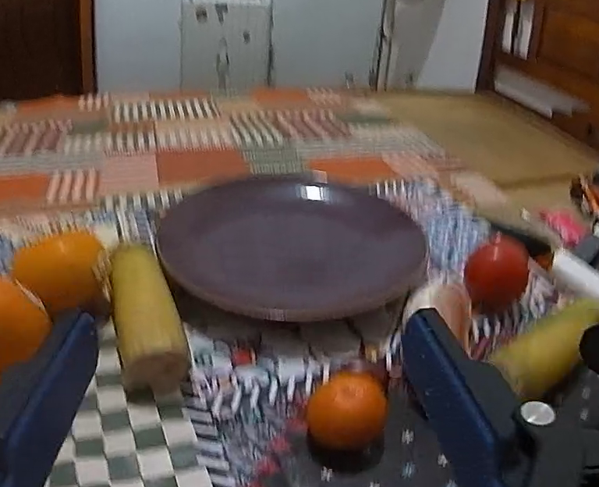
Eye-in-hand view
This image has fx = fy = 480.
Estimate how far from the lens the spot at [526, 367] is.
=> 0.223m or so.
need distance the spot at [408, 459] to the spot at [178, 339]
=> The distance is about 0.129m.
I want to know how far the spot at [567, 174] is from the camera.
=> Approximately 1.103m.
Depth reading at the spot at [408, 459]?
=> Looks like 0.212m.
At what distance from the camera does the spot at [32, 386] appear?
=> Estimated at 0.082m.
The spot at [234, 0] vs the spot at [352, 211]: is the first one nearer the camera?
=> no
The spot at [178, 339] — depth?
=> The camera is 0.234m from the spot at [178, 339].
